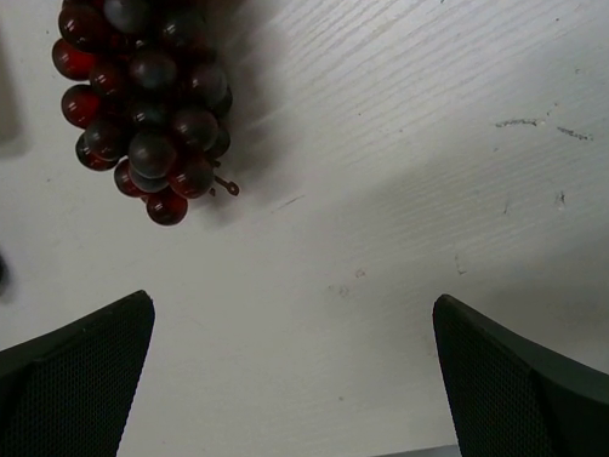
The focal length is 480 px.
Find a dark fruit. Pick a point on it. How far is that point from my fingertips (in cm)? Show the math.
Where the fingertips would meet: pixel (291, 301), depth: about 14.9 cm
Dark fruit: pixel (168, 207), depth: about 23.5 cm
Forward = object depth - fingertip depth = 23.5 - 14.9 = 8.6 cm
Right of the fingertips: about -6.5 cm
Down from the fingertips: about -3.7 cm
Straight-line distance = sqrt(forward^2 + right^2 + down^2) = sqrt(8.6^2 + (-6.5)^2 + (-3.7)^2) = 11.4 cm
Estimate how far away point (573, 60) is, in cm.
17.7
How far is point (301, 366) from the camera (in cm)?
28.3
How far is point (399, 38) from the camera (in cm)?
20.2
